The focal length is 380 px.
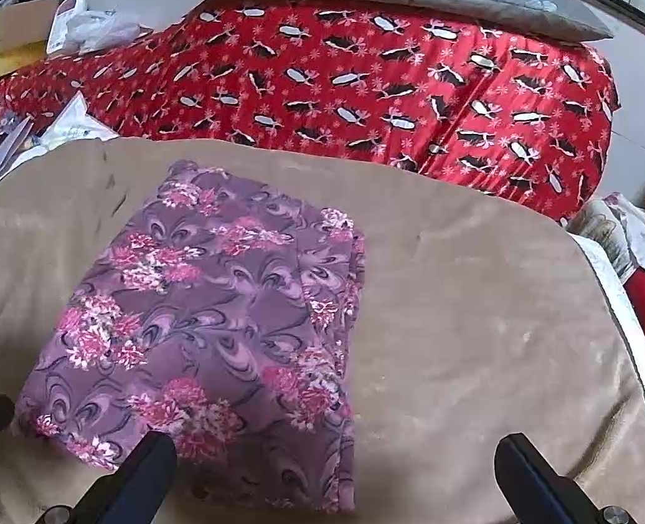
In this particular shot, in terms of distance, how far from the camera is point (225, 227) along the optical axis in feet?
1.06

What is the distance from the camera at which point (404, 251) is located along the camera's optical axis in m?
0.39

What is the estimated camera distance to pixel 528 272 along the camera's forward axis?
1.250 ft

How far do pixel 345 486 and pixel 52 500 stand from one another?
190 millimetres

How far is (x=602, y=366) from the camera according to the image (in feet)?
0.90

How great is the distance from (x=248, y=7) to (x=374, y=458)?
65.7 cm

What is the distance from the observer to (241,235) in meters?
0.31

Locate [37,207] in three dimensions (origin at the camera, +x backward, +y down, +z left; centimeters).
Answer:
(-39.5, -8.7, 36.9)

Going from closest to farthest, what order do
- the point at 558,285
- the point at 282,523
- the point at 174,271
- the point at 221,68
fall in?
the point at 282,523 < the point at 174,271 < the point at 558,285 < the point at 221,68

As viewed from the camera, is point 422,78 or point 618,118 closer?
point 422,78

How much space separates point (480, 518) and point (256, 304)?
7.83 inches

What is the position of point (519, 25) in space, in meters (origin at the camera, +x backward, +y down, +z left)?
(-0.451, -0.380, -0.293)

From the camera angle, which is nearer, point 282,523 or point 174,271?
point 282,523

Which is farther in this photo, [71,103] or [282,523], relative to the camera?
[71,103]

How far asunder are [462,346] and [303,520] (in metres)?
0.18

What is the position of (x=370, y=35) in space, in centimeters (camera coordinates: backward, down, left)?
(-52.0, -35.7, -7.0)

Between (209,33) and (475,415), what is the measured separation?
680 mm

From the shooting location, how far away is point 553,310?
1.089 feet

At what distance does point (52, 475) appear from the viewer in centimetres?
17.3

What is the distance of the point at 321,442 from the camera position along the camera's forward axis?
0.18m

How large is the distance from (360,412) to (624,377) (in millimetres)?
259

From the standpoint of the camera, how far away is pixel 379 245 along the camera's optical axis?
389 millimetres

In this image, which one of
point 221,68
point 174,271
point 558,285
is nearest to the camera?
point 174,271
